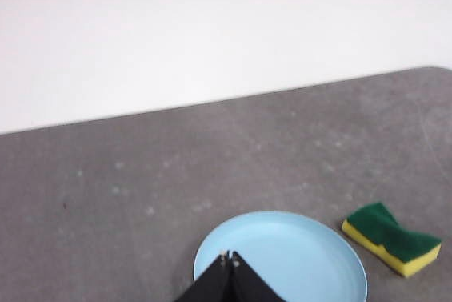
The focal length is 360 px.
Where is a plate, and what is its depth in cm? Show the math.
Position in the image: (287, 266)
Edge pixels: (210, 233), (367, 293)
Apparent size = √((367 − 210)² + (293 − 233)²) = 168 px
Actual size ≈ 20.0 cm
Distance from the camera = focal length × actual size / apparent size = 360 × 20.0 / 168 = 42.9 cm
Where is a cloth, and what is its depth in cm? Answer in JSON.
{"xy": [391, 239], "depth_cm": 46.7}
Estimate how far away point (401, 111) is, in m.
0.833
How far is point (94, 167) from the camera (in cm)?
63.6
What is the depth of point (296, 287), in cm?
43.6
